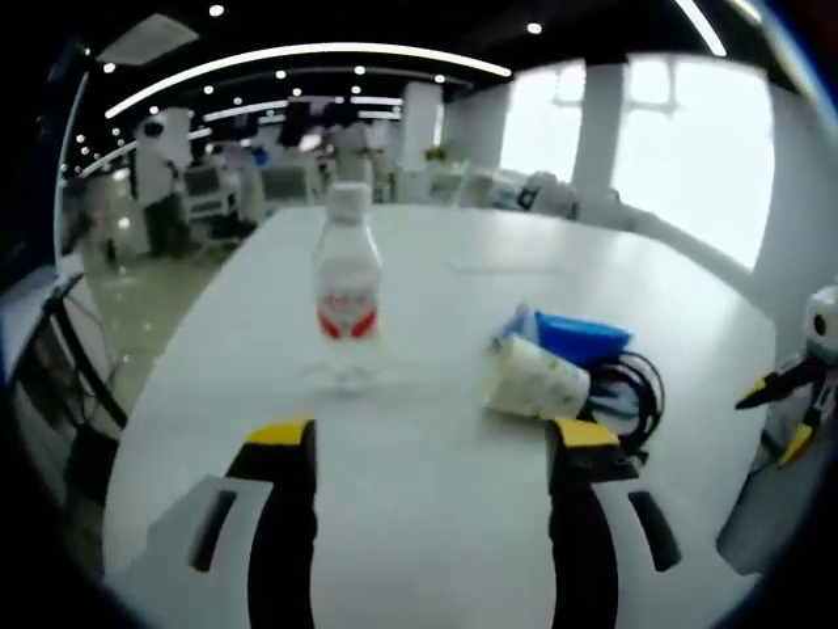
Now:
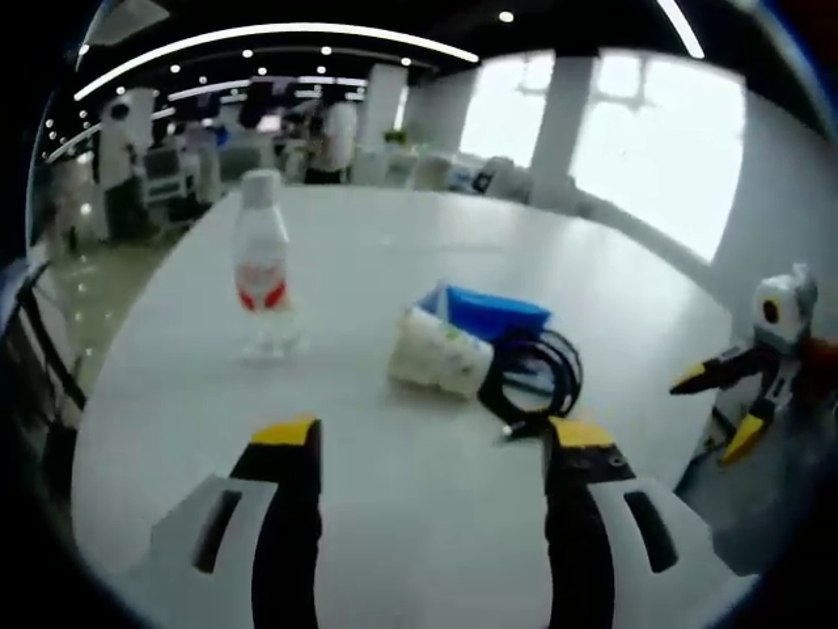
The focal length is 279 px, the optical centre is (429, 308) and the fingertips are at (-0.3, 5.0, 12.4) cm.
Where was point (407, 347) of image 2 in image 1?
[511, 380]
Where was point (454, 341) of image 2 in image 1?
[555, 371]
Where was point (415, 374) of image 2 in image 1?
[517, 406]
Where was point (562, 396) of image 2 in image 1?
[645, 418]
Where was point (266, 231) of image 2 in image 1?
[355, 251]
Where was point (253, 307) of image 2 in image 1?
[338, 335]
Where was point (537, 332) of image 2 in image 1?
[617, 354]
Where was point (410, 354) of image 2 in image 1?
[514, 387]
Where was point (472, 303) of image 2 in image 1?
[559, 328]
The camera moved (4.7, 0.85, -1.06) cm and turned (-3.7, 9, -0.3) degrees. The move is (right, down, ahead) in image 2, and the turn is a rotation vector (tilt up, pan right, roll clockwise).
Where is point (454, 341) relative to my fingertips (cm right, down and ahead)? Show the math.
In image 1: (555, 371)
Lens distortion: too large to triangulate
Estimated depth ≈ 22.9 cm
Right of the camera = (x - centre x) · depth / focal length = (454 - 429) · 22.9 / 279 = 2.1 cm
Down from the camera = (y - centre y) · depth / focal length = (341 - 308) · 22.9 / 279 = 2.7 cm
Offset = (right, down, depth) - fingertips = (2.1, 2.7, 22.9) - (-0.3, 5.0, 12.4) = (2.4, -2.3, 10.5) cm
Would closing now pinch that exact spot? no
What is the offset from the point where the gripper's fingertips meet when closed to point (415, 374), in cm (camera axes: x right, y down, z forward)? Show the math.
In image 1: (517, 406)
Lens distortion: too large to triangulate
Estimated depth ≈ 22.4 cm
Right of the camera = (x - centre x) · depth / focal length = (415 - 429) · 22.4 / 279 = -1.1 cm
Down from the camera = (y - centre y) · depth / focal length = (374 - 308) · 22.4 / 279 = 5.3 cm
Offset = (right, down, depth) - fingertips = (-1.1, 5.3, 22.4) - (-0.3, 5.0, 12.4) = (-0.8, 0.3, 10.0) cm
Would closing now pinch that exact spot? no
